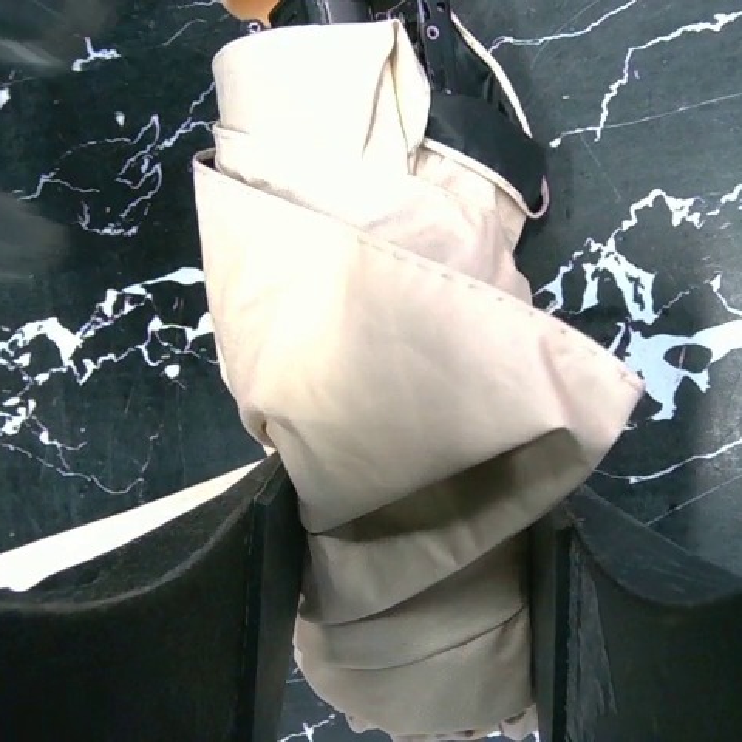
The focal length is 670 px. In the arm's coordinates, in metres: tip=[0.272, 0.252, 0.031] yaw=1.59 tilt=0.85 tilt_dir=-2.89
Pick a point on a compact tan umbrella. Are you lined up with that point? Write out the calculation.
Compact tan umbrella: at (438, 405)
Spot straight below the gripper: (415, 457)
Error right in the image ≈ 0.022 m
Error up in the image ≈ 0.018 m
Image right, in the arm's axes = (cos(yaw), sin(yaw)) = (cos(1.59), sin(1.59)) = (-0.019, 1.000)
Image up, in the arm's axes = (-sin(yaw), cos(yaw)) = (-1.000, -0.019)
Move = error right × image right + error up × image up = 0.022 × (-0.019, 1.000) + 0.018 × (-1.000, -0.019) = (-0.018, 0.022) m
New position = tip + move = (0.272, 0.252) + (-0.018, 0.022) = (0.254, 0.274) m
Length of the move = √((-0.018)² + 0.022²) = 0.028 m
Lined up (within 0.02 m)? 0.028 ≥ 0.02, so no
